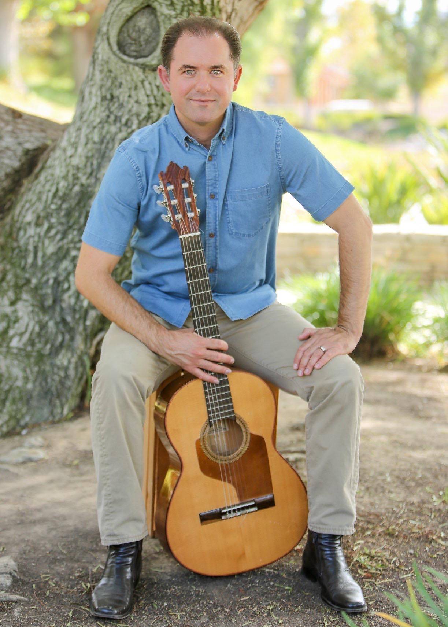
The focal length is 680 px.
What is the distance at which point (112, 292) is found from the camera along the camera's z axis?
99.7 inches

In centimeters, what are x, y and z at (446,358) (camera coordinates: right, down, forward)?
(164, 33, 498)

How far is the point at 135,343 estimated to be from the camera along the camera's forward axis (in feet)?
8.21

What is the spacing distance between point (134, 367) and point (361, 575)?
3.75 feet

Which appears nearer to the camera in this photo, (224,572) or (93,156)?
(224,572)

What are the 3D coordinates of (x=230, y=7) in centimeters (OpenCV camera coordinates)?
(4, -156, 344)

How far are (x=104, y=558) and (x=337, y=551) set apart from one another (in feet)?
2.97

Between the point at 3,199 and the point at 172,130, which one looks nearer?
the point at 172,130

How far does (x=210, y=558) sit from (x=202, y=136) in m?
1.59

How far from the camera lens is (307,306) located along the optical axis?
5.32 meters

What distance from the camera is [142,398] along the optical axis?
94.3 inches

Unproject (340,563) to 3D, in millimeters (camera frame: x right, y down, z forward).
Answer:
(417, 889, 2408)

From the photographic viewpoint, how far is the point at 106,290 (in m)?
2.53

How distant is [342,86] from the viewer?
60.2 m

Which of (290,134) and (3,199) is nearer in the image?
(290,134)

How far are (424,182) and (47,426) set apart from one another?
597 centimetres

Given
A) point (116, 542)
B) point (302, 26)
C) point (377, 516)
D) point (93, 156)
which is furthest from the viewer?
point (302, 26)

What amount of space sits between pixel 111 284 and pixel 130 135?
4.22 ft

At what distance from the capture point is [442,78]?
43000mm

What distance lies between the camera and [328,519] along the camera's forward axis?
7.99 ft

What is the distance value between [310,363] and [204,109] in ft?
3.37

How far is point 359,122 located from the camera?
34.2 m

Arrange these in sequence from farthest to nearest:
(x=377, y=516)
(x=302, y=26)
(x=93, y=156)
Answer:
(x=302, y=26) → (x=93, y=156) → (x=377, y=516)
